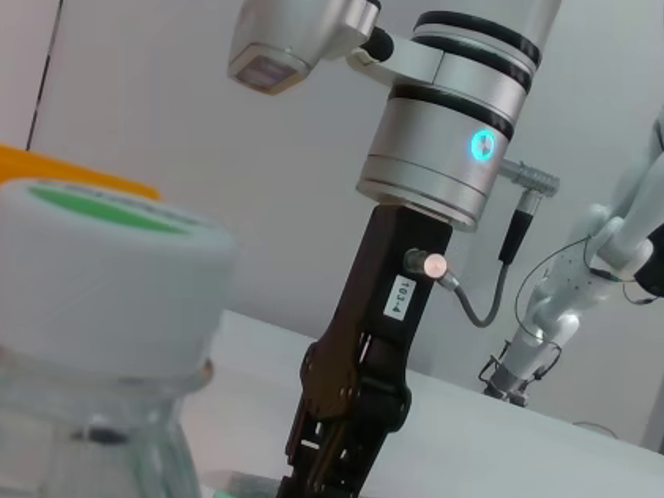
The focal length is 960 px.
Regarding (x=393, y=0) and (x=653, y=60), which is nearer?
(x=393, y=0)

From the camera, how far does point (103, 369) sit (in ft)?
0.372

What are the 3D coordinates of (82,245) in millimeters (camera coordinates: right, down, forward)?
(-29, 0, 110)

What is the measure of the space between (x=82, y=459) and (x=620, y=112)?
8.322ft

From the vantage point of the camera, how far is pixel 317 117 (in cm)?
81.9

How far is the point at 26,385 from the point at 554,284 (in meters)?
1.871

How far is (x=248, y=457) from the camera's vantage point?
1.696 feet

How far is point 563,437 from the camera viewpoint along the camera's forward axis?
71.9cm

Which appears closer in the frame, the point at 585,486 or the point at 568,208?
the point at 585,486

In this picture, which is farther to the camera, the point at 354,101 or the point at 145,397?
the point at 354,101

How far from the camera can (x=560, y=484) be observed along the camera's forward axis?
0.616 m

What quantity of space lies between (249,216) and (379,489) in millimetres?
363

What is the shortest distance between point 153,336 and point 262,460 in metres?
0.416

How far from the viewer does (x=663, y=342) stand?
2.594 m

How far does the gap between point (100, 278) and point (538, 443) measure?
61.3 centimetres

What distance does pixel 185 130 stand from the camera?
0.835 metres

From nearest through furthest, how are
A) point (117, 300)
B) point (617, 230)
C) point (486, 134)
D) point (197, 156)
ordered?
1. point (117, 300)
2. point (486, 134)
3. point (197, 156)
4. point (617, 230)

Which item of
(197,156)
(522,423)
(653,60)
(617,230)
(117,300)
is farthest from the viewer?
(653,60)

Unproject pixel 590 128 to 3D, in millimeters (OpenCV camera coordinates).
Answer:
(674, -316, 2524)

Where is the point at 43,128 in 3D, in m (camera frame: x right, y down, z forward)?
(-0.257, -0.108, 0.849)

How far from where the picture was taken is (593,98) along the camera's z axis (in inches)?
98.58

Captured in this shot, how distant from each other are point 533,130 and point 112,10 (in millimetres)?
1864

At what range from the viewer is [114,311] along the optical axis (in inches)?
4.39
